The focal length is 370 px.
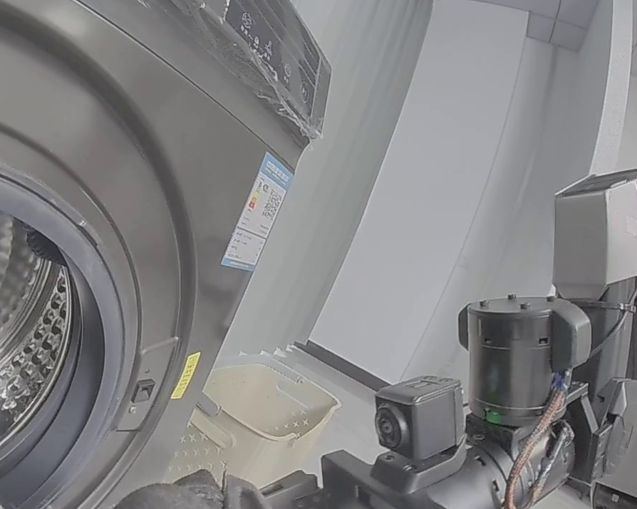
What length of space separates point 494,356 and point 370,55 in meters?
2.000

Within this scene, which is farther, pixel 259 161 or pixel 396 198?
pixel 396 198

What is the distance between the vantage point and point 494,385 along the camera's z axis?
195 millimetres

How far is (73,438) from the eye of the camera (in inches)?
9.70

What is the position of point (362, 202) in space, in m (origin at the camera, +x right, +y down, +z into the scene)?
(0.294, -0.344, 2.514)

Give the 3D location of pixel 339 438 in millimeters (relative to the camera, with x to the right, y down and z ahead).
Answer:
(117, 764, 1466)

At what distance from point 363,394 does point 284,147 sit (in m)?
2.097

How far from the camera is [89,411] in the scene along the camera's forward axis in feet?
0.831

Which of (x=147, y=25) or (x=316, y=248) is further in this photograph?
(x=316, y=248)

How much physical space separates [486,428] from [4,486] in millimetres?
386

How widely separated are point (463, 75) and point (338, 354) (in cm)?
215.7

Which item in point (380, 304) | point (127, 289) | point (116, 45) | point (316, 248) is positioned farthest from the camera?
point (380, 304)

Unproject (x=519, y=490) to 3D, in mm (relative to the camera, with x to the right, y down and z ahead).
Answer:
(111, 116, 167)

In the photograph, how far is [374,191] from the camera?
2.600 m

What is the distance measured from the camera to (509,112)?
8.123 ft

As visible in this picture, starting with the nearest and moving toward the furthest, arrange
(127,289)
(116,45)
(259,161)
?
1. (116,45)
2. (127,289)
3. (259,161)

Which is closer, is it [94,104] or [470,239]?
[94,104]

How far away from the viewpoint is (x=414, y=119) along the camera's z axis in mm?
2594

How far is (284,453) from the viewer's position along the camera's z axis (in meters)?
0.629

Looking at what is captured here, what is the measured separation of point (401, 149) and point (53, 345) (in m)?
2.529

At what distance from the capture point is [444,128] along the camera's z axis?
100.31 inches

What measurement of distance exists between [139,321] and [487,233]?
2567 mm

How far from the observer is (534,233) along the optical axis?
7.947 ft
